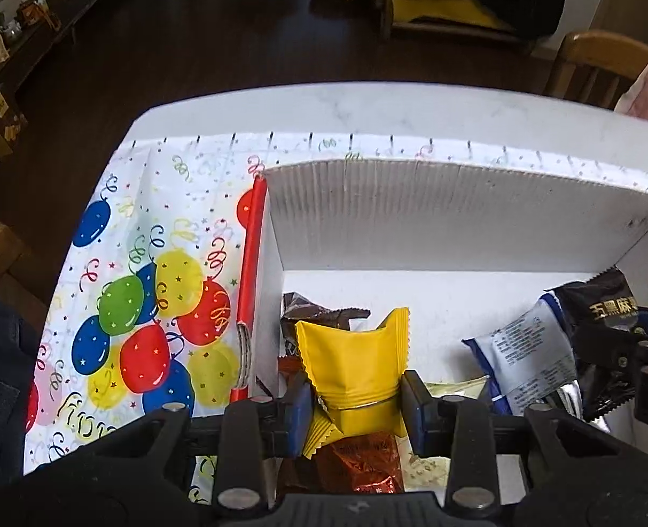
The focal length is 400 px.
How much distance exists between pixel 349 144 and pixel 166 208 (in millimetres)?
178

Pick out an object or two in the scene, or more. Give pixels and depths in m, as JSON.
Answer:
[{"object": "white box", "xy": [468, 211], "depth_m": 0.239}, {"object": "yellow snack packet", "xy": [353, 356], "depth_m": 0.139}, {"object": "table", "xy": [414, 109], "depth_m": 0.395}]

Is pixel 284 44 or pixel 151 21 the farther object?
pixel 151 21

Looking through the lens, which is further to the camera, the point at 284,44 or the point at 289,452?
the point at 284,44

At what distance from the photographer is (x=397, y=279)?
0.297 m

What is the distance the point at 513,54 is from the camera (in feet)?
5.536

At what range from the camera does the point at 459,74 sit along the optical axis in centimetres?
158.2

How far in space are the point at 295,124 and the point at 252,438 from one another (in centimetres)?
35.5

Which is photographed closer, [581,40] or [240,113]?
[240,113]

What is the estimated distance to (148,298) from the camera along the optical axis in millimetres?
297

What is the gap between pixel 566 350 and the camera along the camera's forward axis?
22.1 centimetres

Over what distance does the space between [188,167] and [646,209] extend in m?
0.390

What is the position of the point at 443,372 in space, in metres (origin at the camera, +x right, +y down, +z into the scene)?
(0.082, 0.075, 0.261)

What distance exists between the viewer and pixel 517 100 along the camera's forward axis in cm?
40.8

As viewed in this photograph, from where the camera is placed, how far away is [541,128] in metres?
0.384

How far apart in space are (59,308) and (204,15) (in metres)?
2.364

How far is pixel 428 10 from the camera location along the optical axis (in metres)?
1.534

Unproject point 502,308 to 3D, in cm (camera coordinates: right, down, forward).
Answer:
(13.5, 3.4, 28.2)
